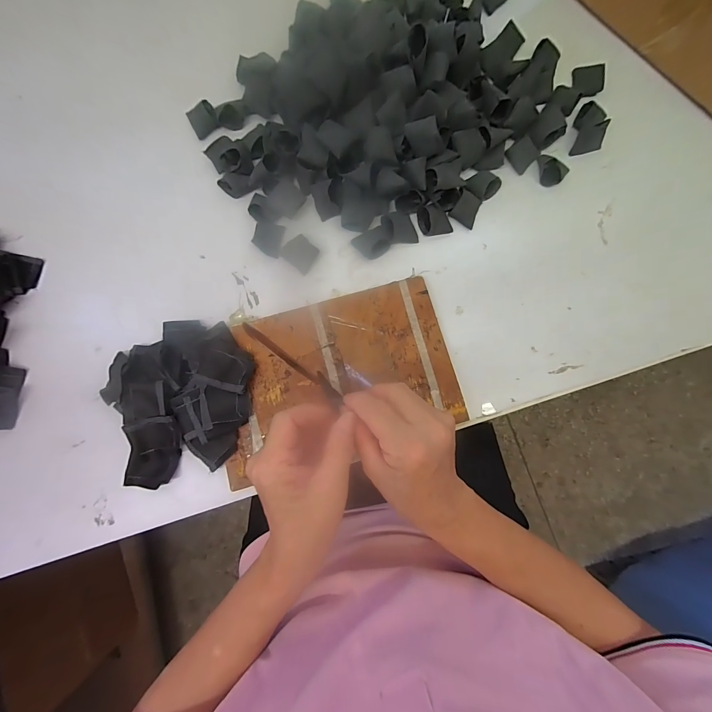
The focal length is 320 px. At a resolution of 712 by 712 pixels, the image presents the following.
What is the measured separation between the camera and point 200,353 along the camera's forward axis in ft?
1.176

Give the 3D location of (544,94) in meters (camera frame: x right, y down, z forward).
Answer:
(0.248, -0.346, 0.427)

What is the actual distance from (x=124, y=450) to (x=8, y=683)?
26.80 inches

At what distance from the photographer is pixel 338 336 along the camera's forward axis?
37.5 cm

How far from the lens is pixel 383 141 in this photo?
0.377 m

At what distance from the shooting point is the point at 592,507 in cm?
108.8

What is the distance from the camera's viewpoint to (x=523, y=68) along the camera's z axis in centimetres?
41.2

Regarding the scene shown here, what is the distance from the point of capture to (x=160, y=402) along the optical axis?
0.347m

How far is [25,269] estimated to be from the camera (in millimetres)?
395

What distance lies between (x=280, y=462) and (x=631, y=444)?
1377 millimetres

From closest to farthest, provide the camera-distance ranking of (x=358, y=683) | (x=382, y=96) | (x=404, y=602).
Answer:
(x=358, y=683), (x=404, y=602), (x=382, y=96)

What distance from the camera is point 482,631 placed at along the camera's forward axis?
0.222 meters

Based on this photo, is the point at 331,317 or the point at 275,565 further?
the point at 331,317

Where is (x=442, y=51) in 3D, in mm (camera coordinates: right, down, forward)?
(95, -338, 359)

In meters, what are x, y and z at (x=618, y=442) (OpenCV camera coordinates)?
(0.916, 0.300, 1.128)

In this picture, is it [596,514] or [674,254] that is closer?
[674,254]

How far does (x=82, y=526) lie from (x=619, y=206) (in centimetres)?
73.9

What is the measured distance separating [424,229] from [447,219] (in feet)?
0.102

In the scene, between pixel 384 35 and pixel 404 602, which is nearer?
pixel 404 602

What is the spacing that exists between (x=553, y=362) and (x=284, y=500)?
1.125 feet

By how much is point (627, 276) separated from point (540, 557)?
0.358 m

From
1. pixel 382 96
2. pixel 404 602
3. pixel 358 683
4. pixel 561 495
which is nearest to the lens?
pixel 358 683

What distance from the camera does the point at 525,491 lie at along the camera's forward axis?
1094 millimetres
